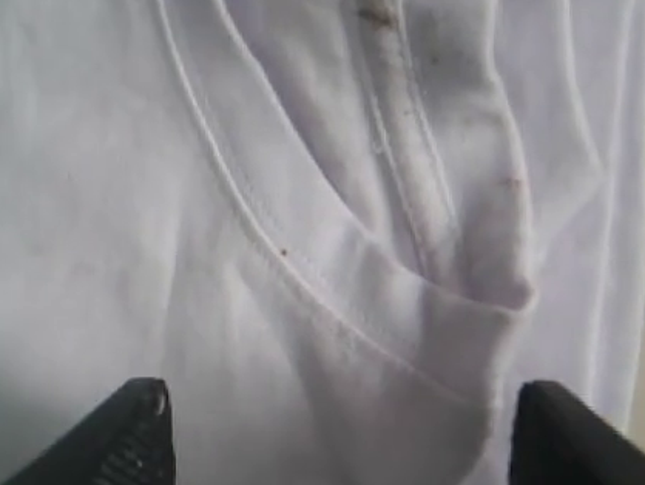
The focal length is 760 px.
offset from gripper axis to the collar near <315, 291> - left by 0.004 metres and up by 0.003 metres
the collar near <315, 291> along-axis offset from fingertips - 0.043 metres
